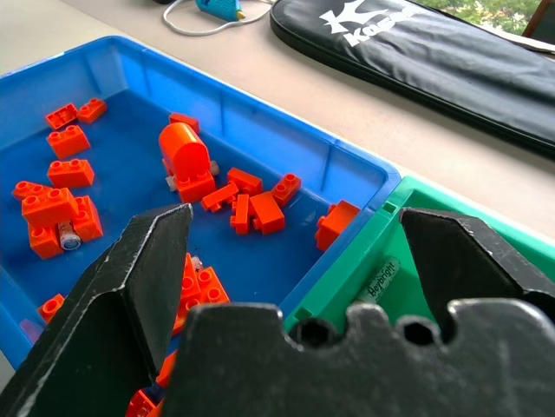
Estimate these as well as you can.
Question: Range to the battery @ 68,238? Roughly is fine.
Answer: About 246 millimetres

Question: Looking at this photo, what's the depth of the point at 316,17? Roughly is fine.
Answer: About 457 millimetres

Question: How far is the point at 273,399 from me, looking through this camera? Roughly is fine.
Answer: About 41 millimetres

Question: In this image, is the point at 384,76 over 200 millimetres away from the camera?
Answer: Yes

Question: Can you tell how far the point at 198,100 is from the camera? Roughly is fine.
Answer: About 315 millimetres

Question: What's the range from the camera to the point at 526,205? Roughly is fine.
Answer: About 284 millimetres

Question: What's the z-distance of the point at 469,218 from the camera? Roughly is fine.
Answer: About 76 millimetres

